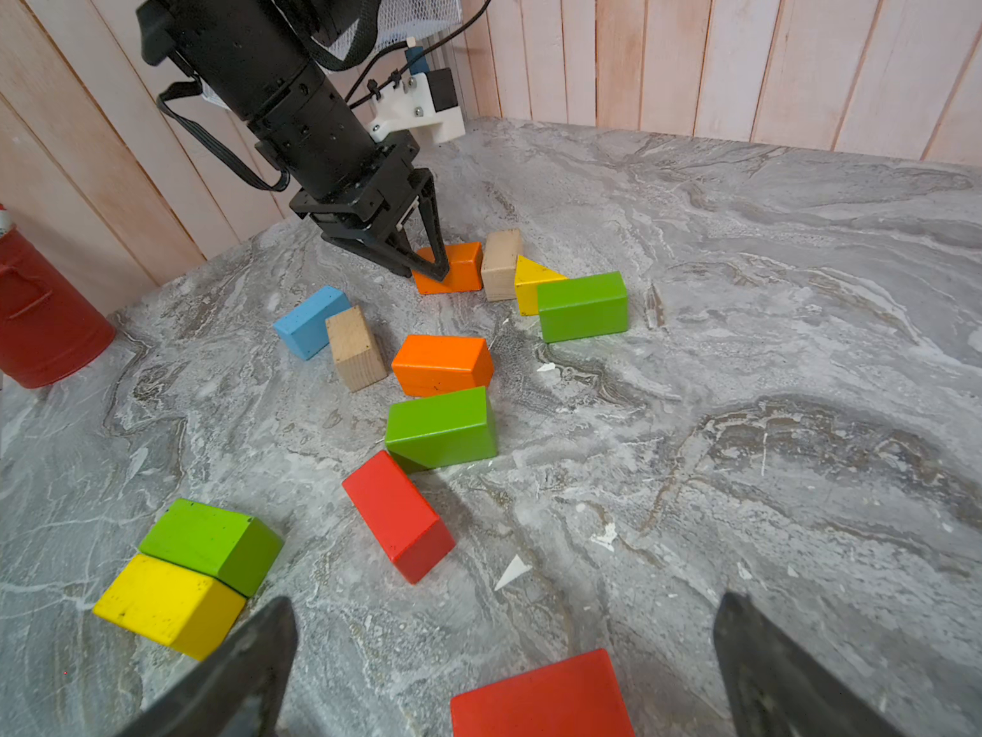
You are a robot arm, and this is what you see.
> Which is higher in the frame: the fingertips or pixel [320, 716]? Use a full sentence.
In the frame, the fingertips appear higher than pixel [320, 716].
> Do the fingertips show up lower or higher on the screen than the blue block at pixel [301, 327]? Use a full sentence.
The fingertips are lower in the frame.
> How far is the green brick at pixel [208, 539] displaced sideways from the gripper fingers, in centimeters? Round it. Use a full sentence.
Lining my fingers up with the green brick at pixel [208, 539] takes a sideways move of 16 cm to the left.
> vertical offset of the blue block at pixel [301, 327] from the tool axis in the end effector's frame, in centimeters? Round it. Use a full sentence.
The gripper's vertical error to the blue block at pixel [301, 327], expressed in its own frame, is 3 cm down.
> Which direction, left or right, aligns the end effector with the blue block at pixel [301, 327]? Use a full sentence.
To bring the tool in line with the blue block at pixel [301, 327], nudge it left.
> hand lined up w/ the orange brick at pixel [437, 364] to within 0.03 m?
no
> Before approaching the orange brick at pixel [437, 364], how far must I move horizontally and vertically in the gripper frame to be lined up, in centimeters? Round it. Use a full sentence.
The in-plane displacement from the gripper axis to the orange brick at pixel [437, 364] amounts to 5 cm to the left and 3 cm down.
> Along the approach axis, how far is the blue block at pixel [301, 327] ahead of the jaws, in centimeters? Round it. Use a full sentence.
Measured along the approach axis, the fingertips are short of the blue block at pixel [301, 327] by 26 cm.
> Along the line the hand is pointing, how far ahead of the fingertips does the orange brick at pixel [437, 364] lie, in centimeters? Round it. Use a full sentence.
Along the tool axis, the orange brick at pixel [437, 364] sits beyond the tool tip by 19 cm.
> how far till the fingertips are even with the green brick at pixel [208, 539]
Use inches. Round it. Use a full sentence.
Looking down the gripper's axis, the fingertips are behind the green brick at pixel [208, 539] by 4 in.
